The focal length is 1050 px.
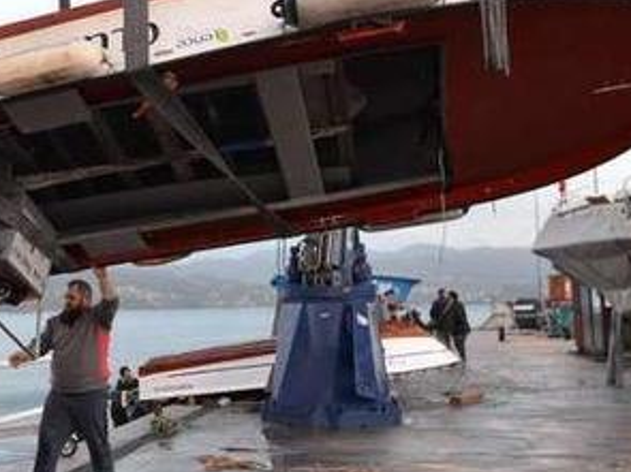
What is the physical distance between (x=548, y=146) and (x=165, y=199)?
2.66 meters

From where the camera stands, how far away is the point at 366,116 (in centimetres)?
707

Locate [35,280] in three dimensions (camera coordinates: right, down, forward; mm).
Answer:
(-1938, 311, 7080)

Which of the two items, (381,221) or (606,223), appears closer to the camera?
(381,221)

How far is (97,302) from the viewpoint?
7.60 meters

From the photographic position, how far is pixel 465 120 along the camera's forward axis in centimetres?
696

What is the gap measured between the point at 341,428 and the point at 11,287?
588 cm

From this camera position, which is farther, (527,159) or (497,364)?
(497,364)

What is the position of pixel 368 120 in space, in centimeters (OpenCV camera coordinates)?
(33, -76, 715)

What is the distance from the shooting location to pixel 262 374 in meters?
16.2

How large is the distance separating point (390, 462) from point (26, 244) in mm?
4459

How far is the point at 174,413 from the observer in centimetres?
1530

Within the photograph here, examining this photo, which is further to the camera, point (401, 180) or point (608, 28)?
point (401, 180)

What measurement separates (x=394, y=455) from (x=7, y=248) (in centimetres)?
491

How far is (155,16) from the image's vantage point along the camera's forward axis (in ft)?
17.8

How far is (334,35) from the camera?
535 centimetres

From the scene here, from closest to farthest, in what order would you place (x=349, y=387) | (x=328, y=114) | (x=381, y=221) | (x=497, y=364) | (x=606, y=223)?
1. (x=328, y=114)
2. (x=381, y=221)
3. (x=349, y=387)
4. (x=606, y=223)
5. (x=497, y=364)

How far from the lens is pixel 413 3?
201 inches

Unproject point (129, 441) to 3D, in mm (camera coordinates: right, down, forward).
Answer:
(-2045, 2260, 11370)

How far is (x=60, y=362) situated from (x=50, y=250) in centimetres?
86

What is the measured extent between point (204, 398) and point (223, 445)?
581 centimetres

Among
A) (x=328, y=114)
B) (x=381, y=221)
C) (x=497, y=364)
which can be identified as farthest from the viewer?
(x=497, y=364)

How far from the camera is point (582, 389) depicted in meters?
17.6
